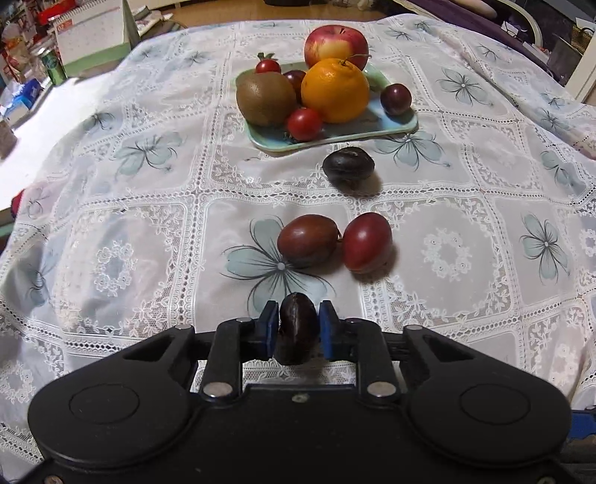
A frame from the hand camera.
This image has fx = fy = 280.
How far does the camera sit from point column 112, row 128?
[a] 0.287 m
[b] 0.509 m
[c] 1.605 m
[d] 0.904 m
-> [a] 0.287 m
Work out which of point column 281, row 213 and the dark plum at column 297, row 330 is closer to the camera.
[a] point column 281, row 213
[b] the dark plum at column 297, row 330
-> [b] the dark plum at column 297, row 330
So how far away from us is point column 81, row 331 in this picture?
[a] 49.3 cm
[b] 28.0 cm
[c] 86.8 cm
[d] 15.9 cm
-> [d] 15.9 cm
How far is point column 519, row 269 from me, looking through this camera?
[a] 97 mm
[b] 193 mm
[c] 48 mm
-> [b] 193 mm
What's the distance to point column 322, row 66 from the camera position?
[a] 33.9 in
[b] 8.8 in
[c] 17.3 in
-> [b] 8.8 in
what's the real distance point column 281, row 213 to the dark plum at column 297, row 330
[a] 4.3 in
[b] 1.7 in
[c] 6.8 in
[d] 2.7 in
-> [a] 4.3 in
